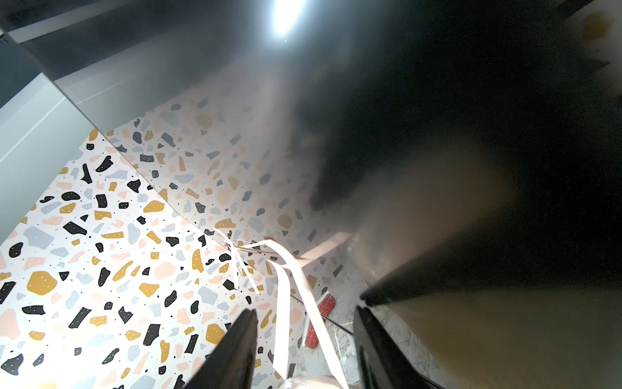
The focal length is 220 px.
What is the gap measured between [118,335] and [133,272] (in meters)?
0.17

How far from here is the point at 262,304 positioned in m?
0.83

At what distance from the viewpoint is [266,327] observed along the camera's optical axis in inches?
32.26

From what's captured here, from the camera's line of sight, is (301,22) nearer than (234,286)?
Yes

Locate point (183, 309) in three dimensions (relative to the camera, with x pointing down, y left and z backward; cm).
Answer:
(36.5, 41.3, -72.8)

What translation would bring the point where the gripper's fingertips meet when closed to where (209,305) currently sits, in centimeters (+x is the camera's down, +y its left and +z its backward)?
(31.7, 34.3, -66.6)

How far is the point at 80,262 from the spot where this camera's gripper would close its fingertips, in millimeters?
894

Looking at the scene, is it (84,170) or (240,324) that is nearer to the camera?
(240,324)

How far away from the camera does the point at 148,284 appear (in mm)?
706

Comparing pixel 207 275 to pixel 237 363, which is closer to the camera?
pixel 237 363

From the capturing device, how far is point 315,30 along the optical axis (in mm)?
55

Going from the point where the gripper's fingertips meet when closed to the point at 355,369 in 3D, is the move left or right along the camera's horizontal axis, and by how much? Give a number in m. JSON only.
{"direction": "right", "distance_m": 0.052}

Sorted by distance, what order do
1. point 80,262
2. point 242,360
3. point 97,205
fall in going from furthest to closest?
point 97,205, point 80,262, point 242,360

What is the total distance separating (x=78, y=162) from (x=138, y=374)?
0.65 meters

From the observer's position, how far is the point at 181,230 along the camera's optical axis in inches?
30.77

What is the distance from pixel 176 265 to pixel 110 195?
305 mm

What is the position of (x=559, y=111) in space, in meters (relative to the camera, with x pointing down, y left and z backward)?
(-0.013, -0.044, -0.037)

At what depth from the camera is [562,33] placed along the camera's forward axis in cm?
3.2

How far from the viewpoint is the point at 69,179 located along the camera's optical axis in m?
0.69

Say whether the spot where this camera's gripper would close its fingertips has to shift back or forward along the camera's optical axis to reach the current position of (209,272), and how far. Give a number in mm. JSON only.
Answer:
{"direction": "forward", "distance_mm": 690}

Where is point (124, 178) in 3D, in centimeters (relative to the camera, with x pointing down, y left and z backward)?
(-4.5, 62.7, -74.7)

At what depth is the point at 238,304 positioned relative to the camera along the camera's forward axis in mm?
800

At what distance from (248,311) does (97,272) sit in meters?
0.86

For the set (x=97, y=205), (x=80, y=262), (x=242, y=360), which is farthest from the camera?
(x=97, y=205)

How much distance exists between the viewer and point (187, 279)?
75.3cm

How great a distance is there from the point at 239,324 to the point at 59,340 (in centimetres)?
89.9
